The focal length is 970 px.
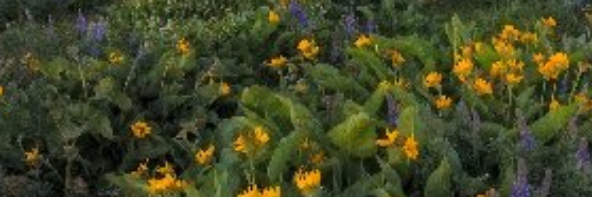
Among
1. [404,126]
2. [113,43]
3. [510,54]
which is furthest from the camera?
[113,43]

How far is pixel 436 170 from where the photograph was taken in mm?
3110

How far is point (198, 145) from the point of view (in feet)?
13.0

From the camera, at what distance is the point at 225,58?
5.19m

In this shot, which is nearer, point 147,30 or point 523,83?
point 523,83

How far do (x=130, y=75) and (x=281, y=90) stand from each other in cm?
65

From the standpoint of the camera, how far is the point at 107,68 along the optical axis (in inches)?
170

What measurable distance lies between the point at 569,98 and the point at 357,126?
1.00m

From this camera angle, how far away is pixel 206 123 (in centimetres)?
431

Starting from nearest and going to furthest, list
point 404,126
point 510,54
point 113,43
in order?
point 404,126 < point 510,54 < point 113,43

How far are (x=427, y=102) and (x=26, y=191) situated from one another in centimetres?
156

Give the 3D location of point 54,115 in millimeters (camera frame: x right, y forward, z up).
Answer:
(-918, 3859, -62)

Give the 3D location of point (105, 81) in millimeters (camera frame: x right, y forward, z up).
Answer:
(-768, 4061, 71)

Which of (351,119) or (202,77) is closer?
(351,119)

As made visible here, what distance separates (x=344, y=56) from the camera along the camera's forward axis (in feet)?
16.4

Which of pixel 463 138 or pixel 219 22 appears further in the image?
pixel 219 22

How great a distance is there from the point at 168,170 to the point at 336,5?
3.22 meters

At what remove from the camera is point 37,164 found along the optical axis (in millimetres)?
3749

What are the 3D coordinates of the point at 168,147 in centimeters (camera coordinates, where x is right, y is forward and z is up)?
(-50, 397, -19)

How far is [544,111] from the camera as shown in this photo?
3.89m

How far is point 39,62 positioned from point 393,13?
2350mm

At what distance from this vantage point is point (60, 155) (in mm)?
3816

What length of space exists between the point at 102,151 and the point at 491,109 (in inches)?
63.0
